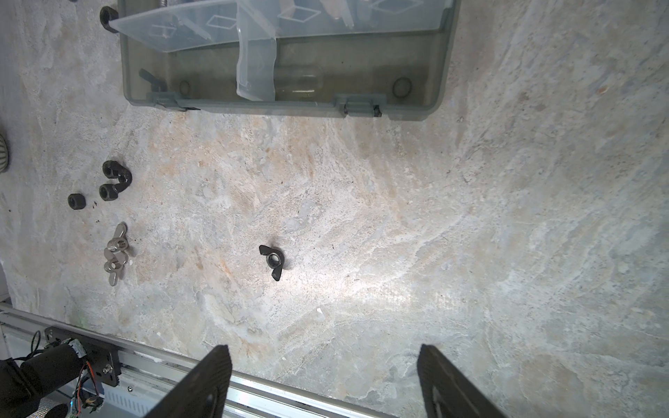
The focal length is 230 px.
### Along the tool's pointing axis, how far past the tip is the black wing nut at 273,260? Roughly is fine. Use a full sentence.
In the pointing direction, the distance still to close between the jaws and the black wing nut at 273,260 is 0.16 metres.

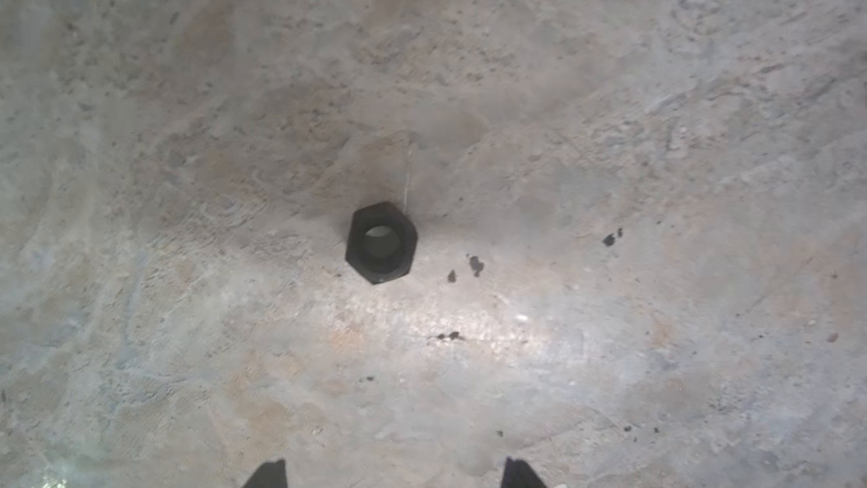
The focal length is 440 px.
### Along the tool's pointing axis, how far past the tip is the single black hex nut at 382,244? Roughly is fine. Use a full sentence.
In the pointing direction, the distance still to close between the jaws and the single black hex nut at 382,244 is 0.06 metres.

